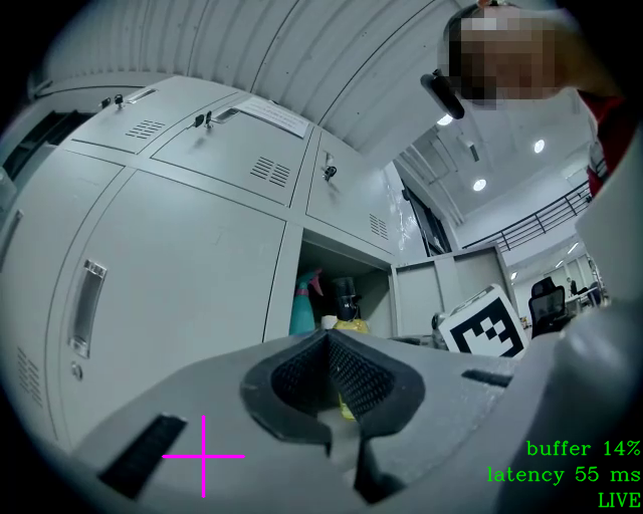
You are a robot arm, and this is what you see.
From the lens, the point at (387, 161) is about 131.9 cm away.
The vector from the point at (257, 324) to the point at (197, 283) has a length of 8.4 cm.
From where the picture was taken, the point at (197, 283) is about 14.1 cm away.
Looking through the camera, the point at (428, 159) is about 332.7 cm away.
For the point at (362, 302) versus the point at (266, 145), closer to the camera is the point at (266, 145).
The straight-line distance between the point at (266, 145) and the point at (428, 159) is 500.0 cm.
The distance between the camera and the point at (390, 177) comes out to 215.2 cm.
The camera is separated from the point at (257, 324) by 16.1 cm.
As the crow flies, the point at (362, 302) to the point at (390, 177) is 239.3 cm.
